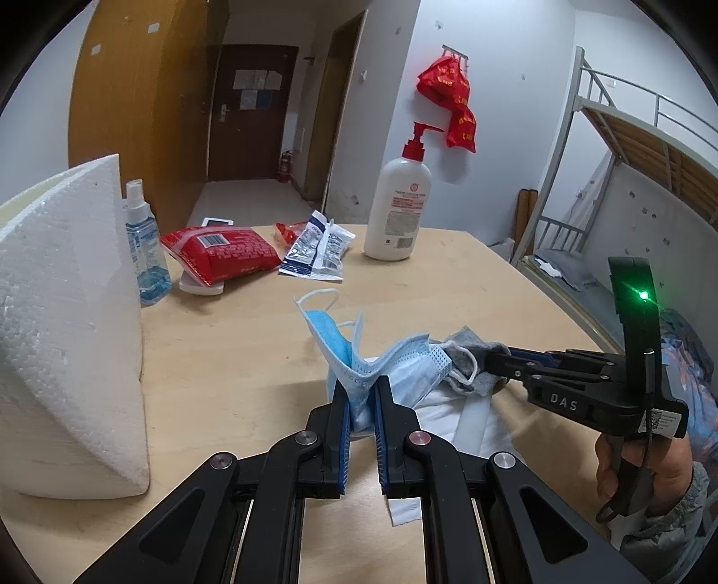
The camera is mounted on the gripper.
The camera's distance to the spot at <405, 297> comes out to 0.33 m.
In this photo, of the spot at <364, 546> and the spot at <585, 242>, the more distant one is the spot at <585, 242>.
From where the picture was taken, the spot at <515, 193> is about 1.91 m away.
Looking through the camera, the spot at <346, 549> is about 0.12 m away.
